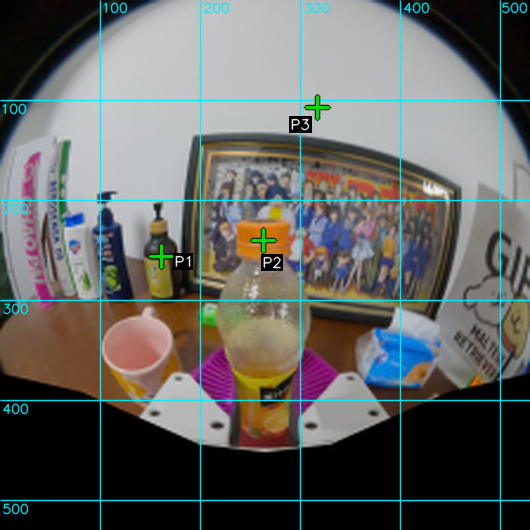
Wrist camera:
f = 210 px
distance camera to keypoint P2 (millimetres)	86
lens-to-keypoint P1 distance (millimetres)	372
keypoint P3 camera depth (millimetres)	359
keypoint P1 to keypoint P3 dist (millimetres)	472
